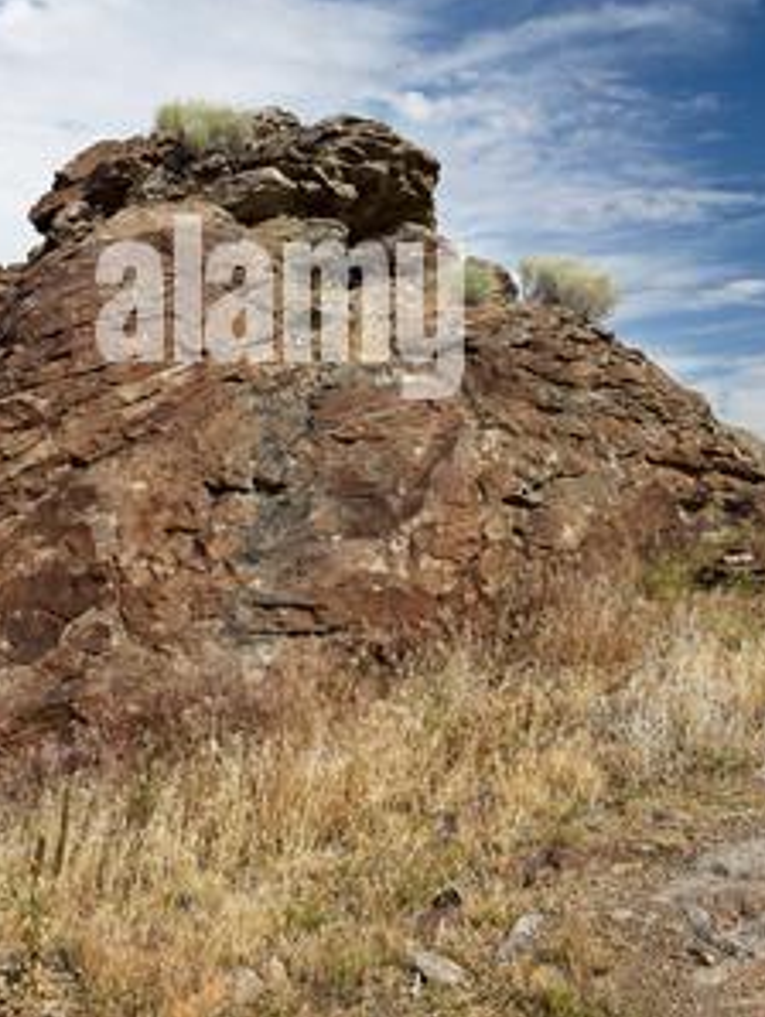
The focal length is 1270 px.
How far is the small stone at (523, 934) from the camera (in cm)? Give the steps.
Endpoints: (538, 912), (505, 962)
True size: about 27.9 cm
Size in pixels = sqrt((538 - 505)^2 + (962 - 912)^2) = 60 px
Distance from the camera = focal length * true size / size in pixels = 1270 * 27.9 / 60 = 590.5 cm
